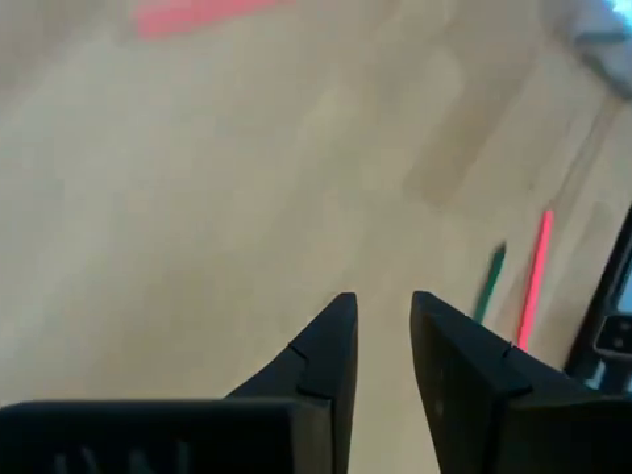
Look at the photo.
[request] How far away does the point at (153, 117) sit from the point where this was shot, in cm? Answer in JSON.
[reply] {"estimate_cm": 29.9}
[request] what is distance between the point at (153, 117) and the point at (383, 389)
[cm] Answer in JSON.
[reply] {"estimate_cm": 26.0}
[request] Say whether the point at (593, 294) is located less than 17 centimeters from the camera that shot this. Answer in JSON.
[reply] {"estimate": false}
